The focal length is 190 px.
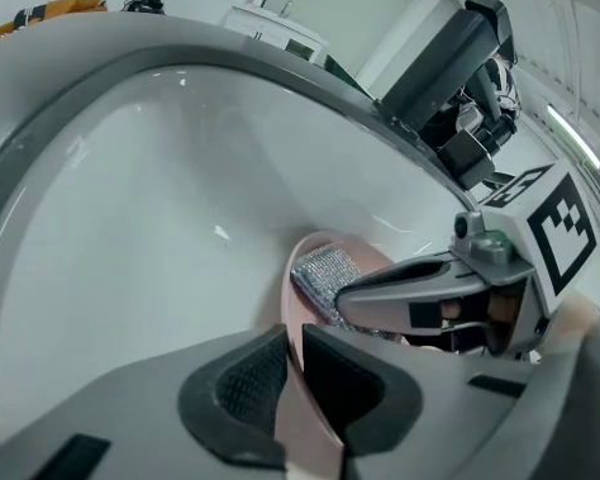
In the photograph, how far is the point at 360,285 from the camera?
142mm

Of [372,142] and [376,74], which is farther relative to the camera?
[376,74]

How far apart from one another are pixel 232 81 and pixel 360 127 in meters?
0.103

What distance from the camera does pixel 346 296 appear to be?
13.7cm

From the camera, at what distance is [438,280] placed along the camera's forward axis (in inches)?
4.35

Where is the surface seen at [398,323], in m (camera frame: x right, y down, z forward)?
(0.066, 0.056, 0.116)

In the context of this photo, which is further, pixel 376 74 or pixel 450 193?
pixel 376 74

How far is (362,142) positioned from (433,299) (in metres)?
0.132

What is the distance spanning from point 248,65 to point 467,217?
0.617 feet

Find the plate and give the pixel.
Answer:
(309,431)

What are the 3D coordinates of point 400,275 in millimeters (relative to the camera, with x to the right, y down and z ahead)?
(84, 30, 149)

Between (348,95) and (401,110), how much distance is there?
0.203 feet

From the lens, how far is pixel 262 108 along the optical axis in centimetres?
10.8

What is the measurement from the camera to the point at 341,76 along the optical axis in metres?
1.619

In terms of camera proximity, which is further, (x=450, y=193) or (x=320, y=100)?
(x=450, y=193)

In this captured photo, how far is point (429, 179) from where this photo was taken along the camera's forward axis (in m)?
0.199

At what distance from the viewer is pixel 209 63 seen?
0.077 meters

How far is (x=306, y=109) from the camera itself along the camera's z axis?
0.119 m
